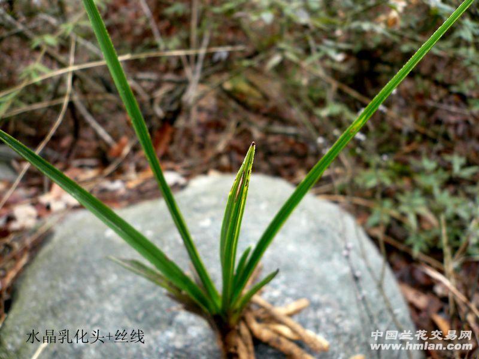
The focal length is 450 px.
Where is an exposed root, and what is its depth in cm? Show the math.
Location: (294, 326)
Opposite edges: (252, 297), (327, 350)
Span in the image = √((327 - 252)² + (350 - 297)²) = 92 px
Actual span ≈ 4.8 cm
Depth = focal length · actual span / span in the image = 450 · 4.8 / 92 = 23.5 cm
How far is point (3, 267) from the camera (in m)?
0.324
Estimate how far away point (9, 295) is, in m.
0.303
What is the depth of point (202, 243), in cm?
31.3
